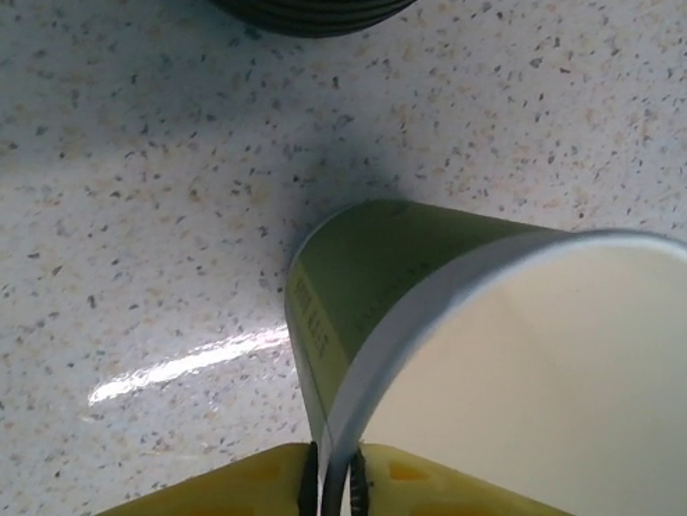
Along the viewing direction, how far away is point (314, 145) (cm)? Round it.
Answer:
approx. 18 cm
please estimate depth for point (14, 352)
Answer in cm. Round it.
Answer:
approx. 17 cm
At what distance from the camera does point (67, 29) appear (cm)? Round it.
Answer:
approx. 15 cm
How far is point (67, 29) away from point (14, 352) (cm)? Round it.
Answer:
approx. 10 cm
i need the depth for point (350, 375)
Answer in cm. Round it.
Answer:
approx. 9 cm
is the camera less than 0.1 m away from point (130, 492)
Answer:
no
